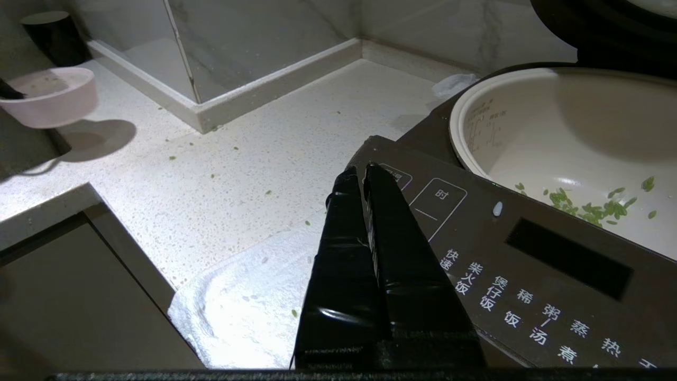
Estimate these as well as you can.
1. What's the distance from my viewpoint to the open pot at (x=582, y=137)?
340mm
2. Looking at this photo, is the point at (x=433, y=184) farther from the camera than the cooker at (x=529, y=254)? Return a boolean.
true
3. Find the distance between the point at (x=642, y=166) and the camera.
322mm
4. The point at (x=72, y=178) and the point at (x=477, y=242): which of them is farther from the lens?
the point at (x=72, y=178)
5. What's the z-distance of the point at (x=587, y=148) from the camera?
343mm
